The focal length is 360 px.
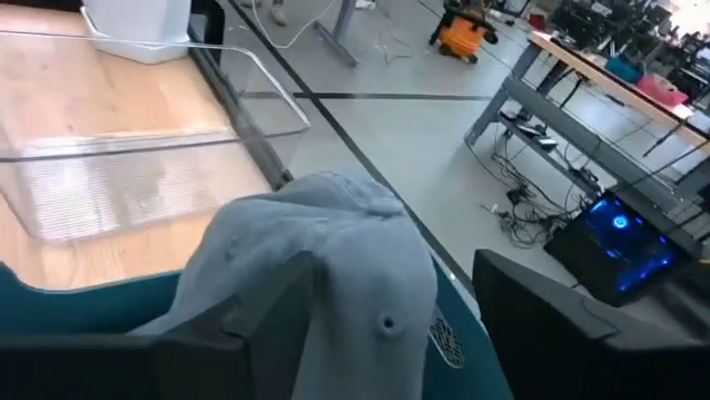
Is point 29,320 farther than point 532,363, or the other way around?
point 29,320

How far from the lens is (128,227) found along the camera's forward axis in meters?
0.317

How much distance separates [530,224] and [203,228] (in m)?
2.120

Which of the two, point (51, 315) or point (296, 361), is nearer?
point (296, 361)

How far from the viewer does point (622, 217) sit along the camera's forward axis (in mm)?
1606

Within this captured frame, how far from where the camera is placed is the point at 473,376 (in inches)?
8.66

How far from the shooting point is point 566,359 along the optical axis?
6.4cm

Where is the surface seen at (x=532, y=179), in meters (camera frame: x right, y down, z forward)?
(1.201, -0.135, 2.424)

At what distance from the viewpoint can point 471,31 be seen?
3554 millimetres

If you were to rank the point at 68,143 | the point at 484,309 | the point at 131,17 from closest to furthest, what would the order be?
the point at 484,309
the point at 68,143
the point at 131,17

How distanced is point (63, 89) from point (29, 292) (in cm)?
34.0

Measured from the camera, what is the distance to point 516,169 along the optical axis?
2.474m

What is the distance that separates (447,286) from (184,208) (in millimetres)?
252

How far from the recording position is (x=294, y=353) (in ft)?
0.279

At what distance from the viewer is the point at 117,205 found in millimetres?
300

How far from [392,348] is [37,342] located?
85 millimetres

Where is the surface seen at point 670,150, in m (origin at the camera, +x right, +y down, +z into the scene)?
(1.529, -0.237, 1.724)
